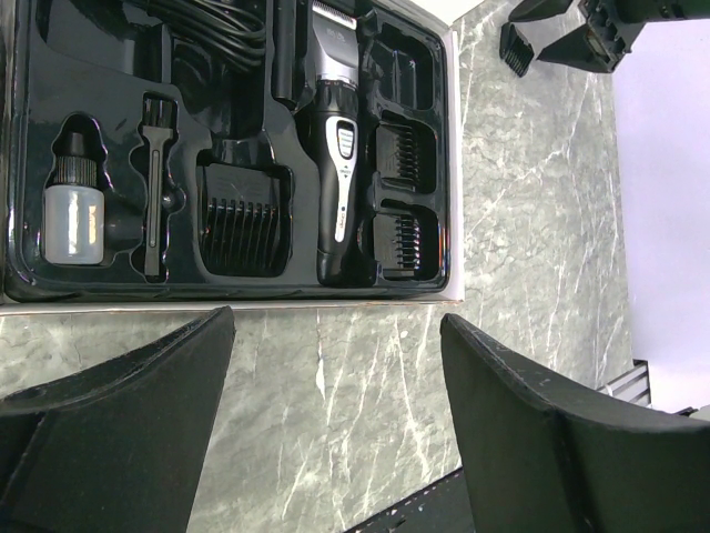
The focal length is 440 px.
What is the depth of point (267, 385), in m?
0.282
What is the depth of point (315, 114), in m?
0.261
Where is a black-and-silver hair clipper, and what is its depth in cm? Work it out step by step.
Pixel: (334, 121)
Edge pixels: (308, 142), (357, 143)
Apparent span = √((357 − 308)² + (143 − 142)²) = 49 px
Actual span ≈ 3.1 cm
Distance from the camera = focal length × actual span ÷ apparent span = 440 × 3.1 ÷ 49 = 27.8 cm
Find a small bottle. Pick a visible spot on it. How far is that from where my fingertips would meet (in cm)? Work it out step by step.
Where the fingertips would meet: pixel (336, 321), depth ≈ 14.9 cm
Small bottle: pixel (72, 197), depth ≈ 17.2 cm
Ahead = object depth − fingertip depth = 17.2 − 14.9 = 2.3 cm
Right of the fingertips ≈ -10.6 cm
Down from the fingertips ≈ -4.7 cm
Straight-line distance = √(ahead² + right² + down²) = √(2.3² + (-10.6)² + (-4.7)²) = 11.8 cm
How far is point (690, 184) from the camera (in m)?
0.648
